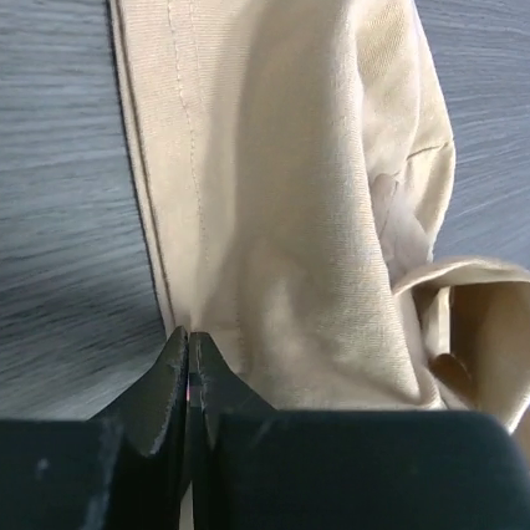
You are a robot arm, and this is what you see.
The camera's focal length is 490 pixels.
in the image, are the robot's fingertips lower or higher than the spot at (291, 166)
Lower.

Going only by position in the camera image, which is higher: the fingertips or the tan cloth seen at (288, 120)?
The tan cloth seen at (288, 120).

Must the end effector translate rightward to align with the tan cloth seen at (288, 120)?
Yes.

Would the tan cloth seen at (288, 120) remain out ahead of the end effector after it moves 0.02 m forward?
Yes.

